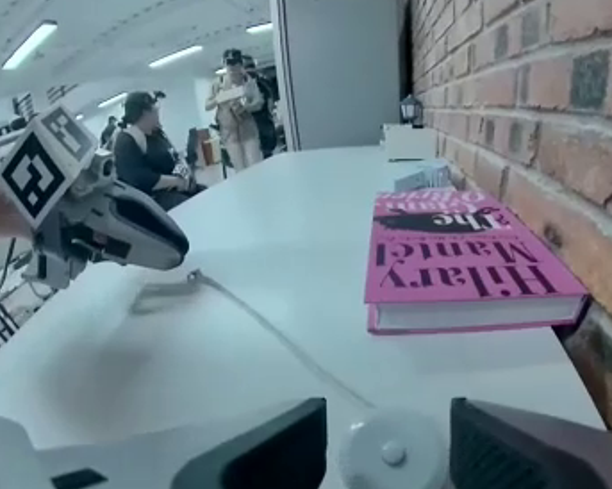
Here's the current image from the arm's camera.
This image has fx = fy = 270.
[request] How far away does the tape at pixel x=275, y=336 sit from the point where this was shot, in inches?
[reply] 8 in from the camera.
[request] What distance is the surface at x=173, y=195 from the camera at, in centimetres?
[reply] It's about 166 cm away.
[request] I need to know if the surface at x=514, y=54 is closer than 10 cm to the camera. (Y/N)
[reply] N
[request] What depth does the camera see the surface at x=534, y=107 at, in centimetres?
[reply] I'd say 18 cm.
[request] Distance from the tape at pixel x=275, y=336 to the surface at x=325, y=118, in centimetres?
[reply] About 120 cm.
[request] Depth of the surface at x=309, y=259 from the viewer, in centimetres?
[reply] 29 cm from the camera.
